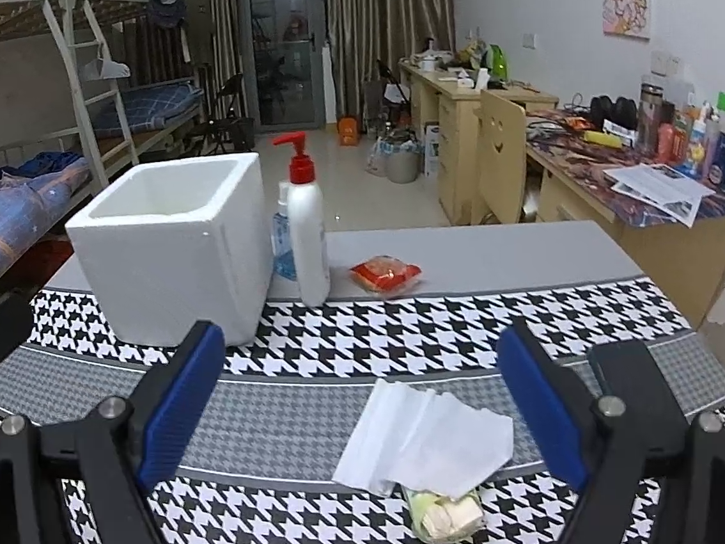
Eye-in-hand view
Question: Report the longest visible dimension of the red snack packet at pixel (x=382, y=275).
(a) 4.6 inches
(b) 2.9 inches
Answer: b

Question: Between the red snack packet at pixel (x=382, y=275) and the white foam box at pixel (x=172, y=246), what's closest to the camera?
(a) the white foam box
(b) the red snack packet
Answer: a

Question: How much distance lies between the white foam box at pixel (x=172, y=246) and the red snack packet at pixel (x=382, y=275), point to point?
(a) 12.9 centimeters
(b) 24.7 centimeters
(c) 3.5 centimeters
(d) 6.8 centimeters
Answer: b

